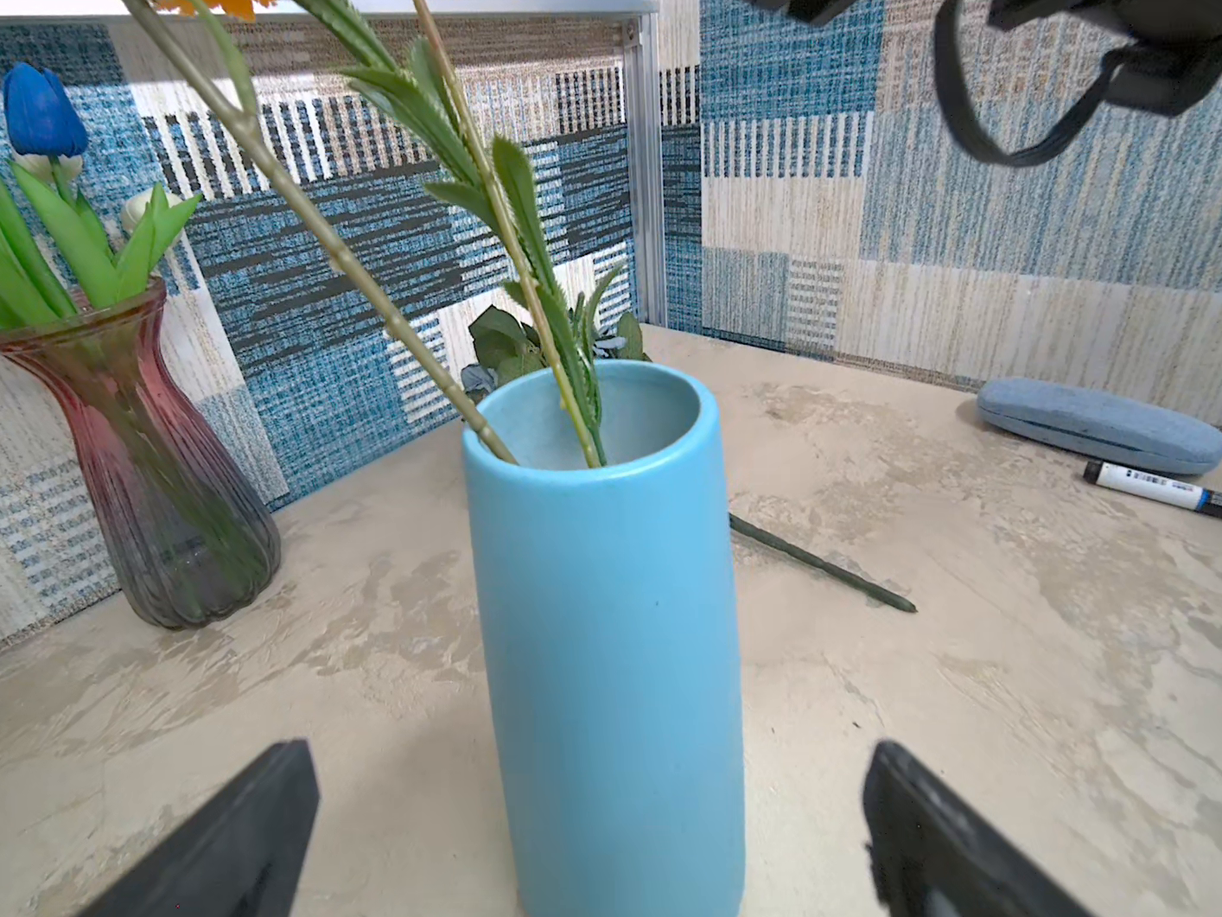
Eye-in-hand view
Width across the blue case @ (1125, 431), please. Use a full sentence.
To grasp the blue case @ (1125, 431), the gripper must open about 5.3cm.
What's the spatial distance between the blue vase @ (607, 590) and the blue case @ (1125, 431)? Use a full sentence.
The straight-line distance between the blue vase @ (607, 590) and the blue case @ (1125, 431) is 52.6cm.
For the marker @ (1188, 499) and the blue vase @ (607, 590), whose distance to the camera is larger? Use a full sentence.
Given the marker @ (1188, 499) and the blue vase @ (607, 590), the farther one from the lens is the marker.
